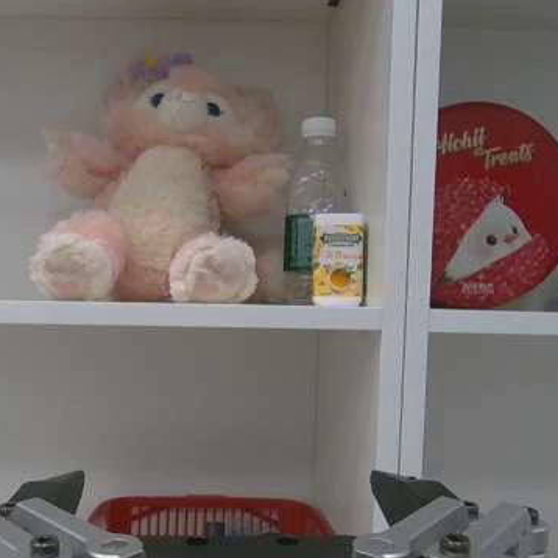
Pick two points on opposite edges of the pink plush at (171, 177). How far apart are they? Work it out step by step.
Real span ~ 22.9 cm
Opposite edges: (55, 175), (288, 181)
Apparent span = sqrt((288 - 55)**2 + (181 - 175)**2) = 233 px
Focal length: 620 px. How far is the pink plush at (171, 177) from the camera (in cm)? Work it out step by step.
Depth = focal length * real span / apparent span = 620 * 22.9 / 233 = 60.9 cm
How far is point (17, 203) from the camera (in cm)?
71.7
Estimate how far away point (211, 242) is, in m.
0.51
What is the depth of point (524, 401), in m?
0.74
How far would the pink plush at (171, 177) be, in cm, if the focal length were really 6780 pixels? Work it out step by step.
Depth = focal length * real span / apparent span = 6780 * 22.9 / 233 = 666.4 cm
